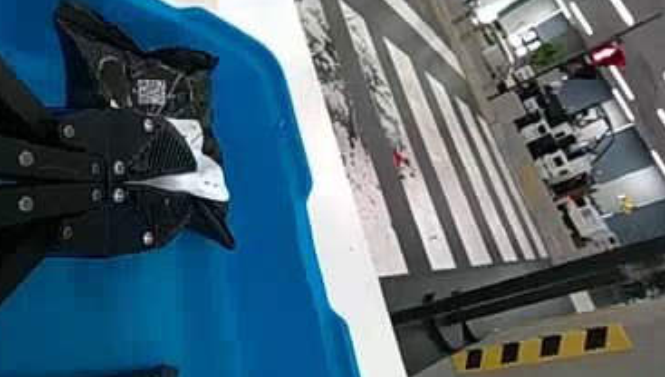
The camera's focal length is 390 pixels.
Let me know the depth of the spot at pixel (308, 11). No need to be exact.
Seen from the camera, the spot at pixel (308, 11) lies at a depth of 8 ft.
How much distance separates the camera from the spot at pixel (441, 84)? No need to be exact.
The estimated depth of the spot at pixel (441, 84) from the camera is 16 ft.
does the spot at pixel (227, 354) exceed 1 ft in distance from the camera
Return a boolean.
false
